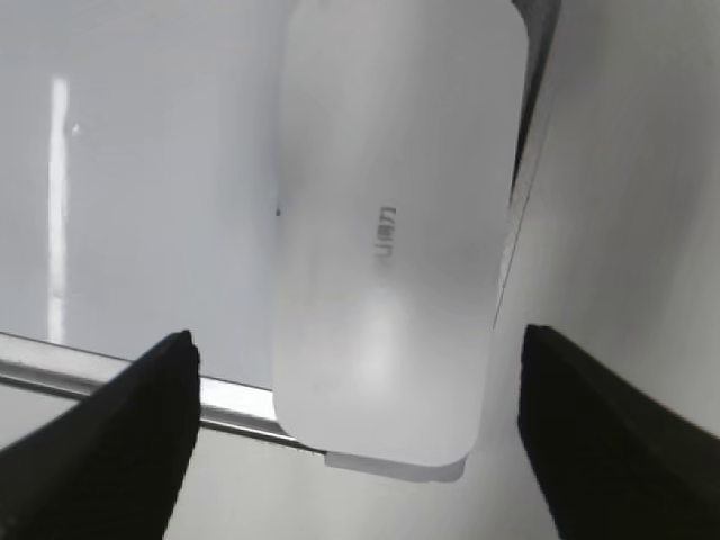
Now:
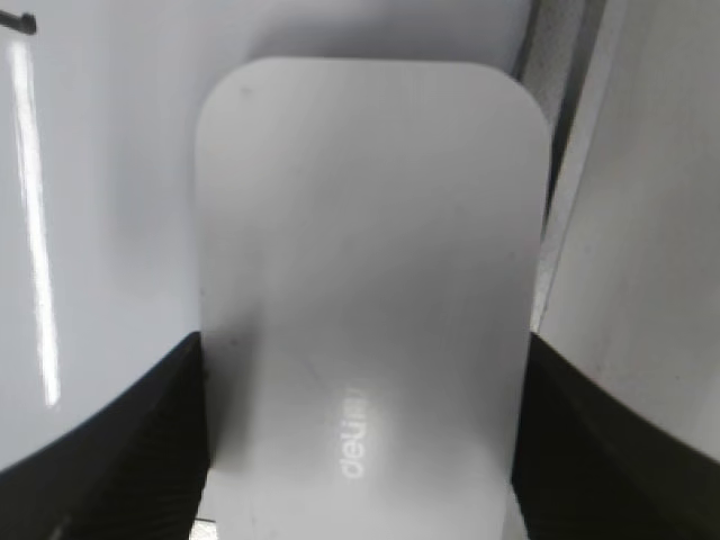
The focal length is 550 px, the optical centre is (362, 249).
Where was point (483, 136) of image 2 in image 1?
[484, 36]
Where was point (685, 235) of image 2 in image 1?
[639, 158]
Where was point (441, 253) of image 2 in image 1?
[452, 118]
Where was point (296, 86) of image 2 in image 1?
out of view
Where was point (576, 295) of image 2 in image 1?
[555, 206]
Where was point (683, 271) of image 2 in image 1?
[638, 188]
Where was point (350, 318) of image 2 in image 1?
[386, 165]
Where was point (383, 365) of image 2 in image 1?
[407, 200]
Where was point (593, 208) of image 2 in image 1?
[568, 135]
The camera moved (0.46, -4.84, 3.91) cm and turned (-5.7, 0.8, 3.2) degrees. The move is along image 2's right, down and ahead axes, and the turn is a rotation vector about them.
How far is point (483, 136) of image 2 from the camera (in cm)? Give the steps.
In image 1: (484, 36)
Lens distortion: small
Corrected for the turn = (484, 36) rotated by (5.7, -0.8, -3.2) degrees = (467, -36)
Parallax in y = -36 - 136 = -172 px
Pixels from centre = -36 - 249 = -285 px
Depth = (focal length · move down - pixels from centre · move ahead) / parallax = (550 · (-4.84) - (-285) · 3.91) / (-172) = (-2662 - (-1114.35)) / (-172) = -1547.65 / (-172) = 9.0 cm
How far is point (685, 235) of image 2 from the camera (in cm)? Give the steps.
In image 1: (639, 158)
Lens distortion: small
Corrected for the turn = (639, 158) rotated by (5.7, -0.8, -3.2) degrees = (629, 86)
Parallax in y = 86 - 235 = -149 px
Pixels from centre = 86 - 249 = -163 px
Depth = (focal length · move down - pixels from centre · move ahead) / parallax = (550 · (-4.84) - (-163) · 3.91) / (-149) = (-2662 - (-637.33)) / (-149) = -2024.67 / (-149) = 13.6 cm
